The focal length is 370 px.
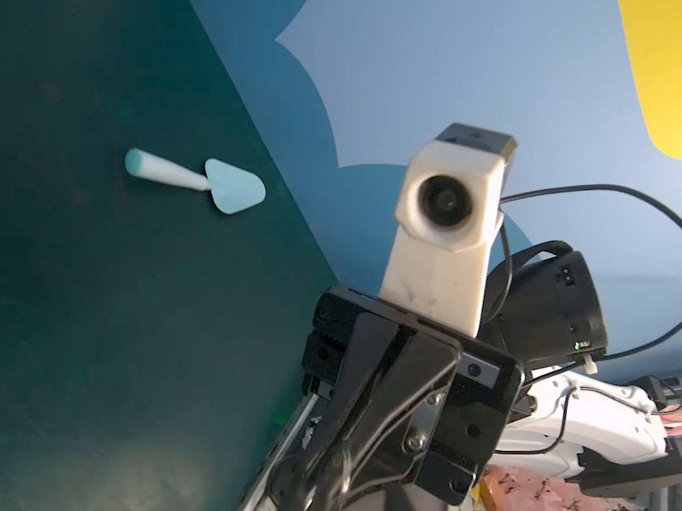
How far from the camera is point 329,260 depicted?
71.3cm

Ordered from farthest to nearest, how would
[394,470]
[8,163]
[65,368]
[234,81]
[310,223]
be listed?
1. [310,223]
2. [234,81]
3. [8,163]
4. [65,368]
5. [394,470]

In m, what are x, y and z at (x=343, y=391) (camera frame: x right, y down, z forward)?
(0.001, 0.055, 0.154)

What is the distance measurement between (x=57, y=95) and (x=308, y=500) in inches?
16.92

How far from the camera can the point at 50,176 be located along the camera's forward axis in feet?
1.14

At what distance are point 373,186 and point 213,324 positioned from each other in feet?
1.18

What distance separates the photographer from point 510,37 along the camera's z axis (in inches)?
20.56

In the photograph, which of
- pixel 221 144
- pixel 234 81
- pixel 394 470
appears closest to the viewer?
pixel 394 470

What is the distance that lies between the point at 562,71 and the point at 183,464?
63.3 centimetres

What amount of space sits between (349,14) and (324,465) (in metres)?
0.60

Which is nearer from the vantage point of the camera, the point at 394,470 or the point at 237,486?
the point at 394,470

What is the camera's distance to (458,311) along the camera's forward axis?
171 millimetres

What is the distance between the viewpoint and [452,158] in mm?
145

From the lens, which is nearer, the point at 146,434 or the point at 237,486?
the point at 146,434

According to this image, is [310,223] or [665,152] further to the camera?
[310,223]

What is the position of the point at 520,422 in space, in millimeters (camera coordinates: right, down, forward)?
(154, 134, 307)

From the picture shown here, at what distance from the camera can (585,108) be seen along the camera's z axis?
1.703ft

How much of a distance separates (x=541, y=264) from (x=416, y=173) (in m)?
0.14

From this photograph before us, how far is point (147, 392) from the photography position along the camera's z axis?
0.35 meters

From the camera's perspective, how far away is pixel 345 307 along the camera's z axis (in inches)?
7.43

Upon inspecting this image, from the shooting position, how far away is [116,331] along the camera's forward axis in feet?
1.12

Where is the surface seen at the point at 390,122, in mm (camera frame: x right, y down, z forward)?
(80, -195, 615)

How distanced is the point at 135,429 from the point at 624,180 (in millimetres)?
664
